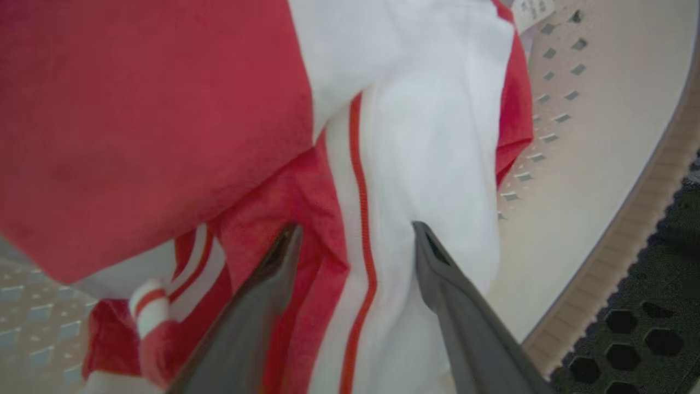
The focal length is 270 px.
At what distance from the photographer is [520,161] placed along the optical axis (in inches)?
5.36

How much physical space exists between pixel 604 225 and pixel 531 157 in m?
0.051

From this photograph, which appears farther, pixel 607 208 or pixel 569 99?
pixel 569 99

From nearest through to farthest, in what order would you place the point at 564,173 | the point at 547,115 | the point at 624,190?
the point at 624,190 < the point at 564,173 < the point at 547,115

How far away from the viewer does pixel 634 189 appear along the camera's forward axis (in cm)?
9.2

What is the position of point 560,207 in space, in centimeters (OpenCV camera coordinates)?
(8.8, -0.1, 10.9)

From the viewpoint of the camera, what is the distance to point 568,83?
13.1 cm

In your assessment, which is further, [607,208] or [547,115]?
[547,115]

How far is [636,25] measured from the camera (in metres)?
0.105

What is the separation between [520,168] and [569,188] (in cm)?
2.8

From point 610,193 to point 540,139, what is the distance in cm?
4.7

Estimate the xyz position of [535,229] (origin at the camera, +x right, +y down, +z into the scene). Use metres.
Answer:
(0.079, 0.009, 0.113)

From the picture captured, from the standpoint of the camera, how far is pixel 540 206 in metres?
0.116

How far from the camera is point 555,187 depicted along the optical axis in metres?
0.115

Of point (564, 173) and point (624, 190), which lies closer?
point (624, 190)

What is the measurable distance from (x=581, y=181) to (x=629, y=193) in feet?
0.056

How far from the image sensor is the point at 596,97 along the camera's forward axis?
0.387 feet

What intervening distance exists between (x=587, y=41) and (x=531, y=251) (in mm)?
108

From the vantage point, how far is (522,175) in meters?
0.131

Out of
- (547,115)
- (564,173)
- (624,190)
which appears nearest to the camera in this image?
(624,190)

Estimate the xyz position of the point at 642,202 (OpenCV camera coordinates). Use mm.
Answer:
(106, -3, 91)

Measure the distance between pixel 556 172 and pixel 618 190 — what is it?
0.025m

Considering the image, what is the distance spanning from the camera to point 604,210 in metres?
0.096
